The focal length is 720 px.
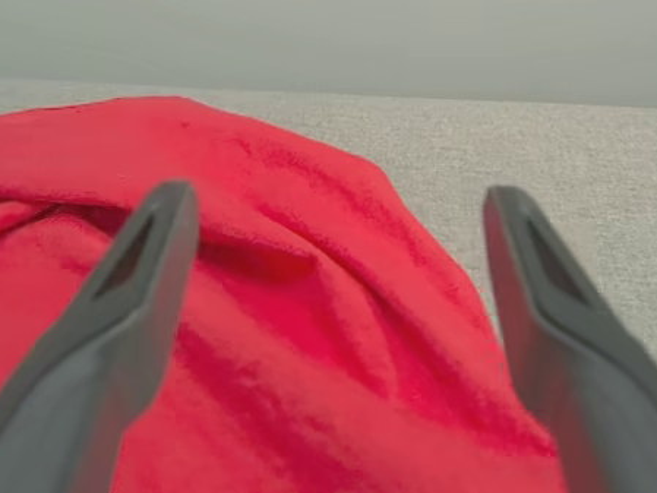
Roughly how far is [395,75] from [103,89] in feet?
0.908

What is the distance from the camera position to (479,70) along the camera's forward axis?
62.0 cm

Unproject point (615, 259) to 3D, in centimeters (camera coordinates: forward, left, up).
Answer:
(32.2, -12.6, -0.6)

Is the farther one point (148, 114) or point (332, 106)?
point (332, 106)

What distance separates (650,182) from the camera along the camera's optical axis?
0.374m

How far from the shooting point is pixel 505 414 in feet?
0.792

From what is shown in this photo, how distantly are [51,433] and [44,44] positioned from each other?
2.320 feet

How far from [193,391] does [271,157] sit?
0.412 ft

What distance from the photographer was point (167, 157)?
33.6 cm

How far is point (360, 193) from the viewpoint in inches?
12.54

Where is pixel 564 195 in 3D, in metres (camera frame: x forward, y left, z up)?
(0.359, -0.117, 0.025)

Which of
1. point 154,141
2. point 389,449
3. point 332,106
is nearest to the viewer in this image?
point 389,449

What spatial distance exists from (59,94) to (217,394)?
29.0cm

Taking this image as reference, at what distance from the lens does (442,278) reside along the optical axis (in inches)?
11.50

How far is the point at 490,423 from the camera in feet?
0.797

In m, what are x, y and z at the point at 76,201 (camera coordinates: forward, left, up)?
(0.316, 0.112, 0.020)

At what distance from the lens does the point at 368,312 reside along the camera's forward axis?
27.2cm

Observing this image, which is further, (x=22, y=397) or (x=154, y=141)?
(x=154, y=141)

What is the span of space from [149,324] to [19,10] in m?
0.691

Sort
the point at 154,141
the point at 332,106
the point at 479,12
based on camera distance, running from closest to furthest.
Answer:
the point at 154,141 → the point at 332,106 → the point at 479,12

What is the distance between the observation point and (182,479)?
23.4 cm

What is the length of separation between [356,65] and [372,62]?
0.015 meters

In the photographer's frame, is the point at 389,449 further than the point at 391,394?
No
